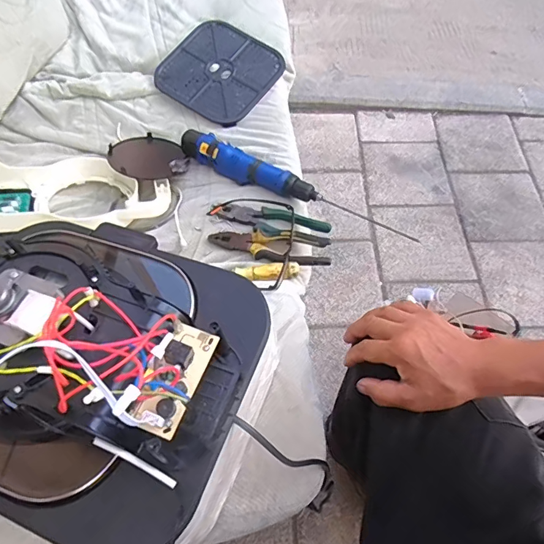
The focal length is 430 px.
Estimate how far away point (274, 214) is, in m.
0.686
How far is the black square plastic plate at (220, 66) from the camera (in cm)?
87.8
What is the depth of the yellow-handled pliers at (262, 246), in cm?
68.0
